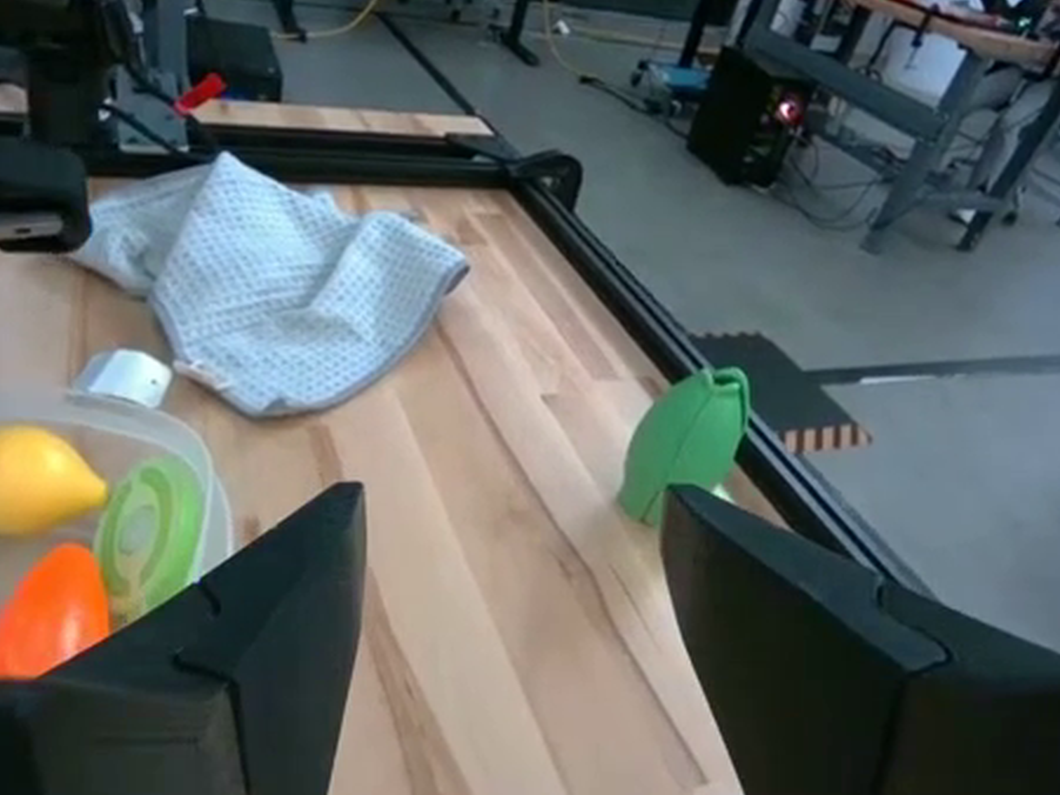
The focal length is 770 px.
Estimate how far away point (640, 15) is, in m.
5.290
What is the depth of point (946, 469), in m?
2.108
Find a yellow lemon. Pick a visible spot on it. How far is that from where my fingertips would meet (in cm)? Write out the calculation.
Where the fingertips would meet: at (537, 516), depth ≈ 10.9 cm
Yellow lemon: at (19, 480), depth ≈ 29.7 cm
Forward = object depth - fingertip depth = 29.7 - 10.9 = 18.8 cm
Right of the fingertips ≈ -18.2 cm
Down from the fingertips ≈ 1.9 cm
Distance = sqrt(forward^2 + right^2 + down^2) = sqrt(18.8^2 + (-18.2)^2 + 1.9^2) = 26.2 cm
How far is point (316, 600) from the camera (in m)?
0.078
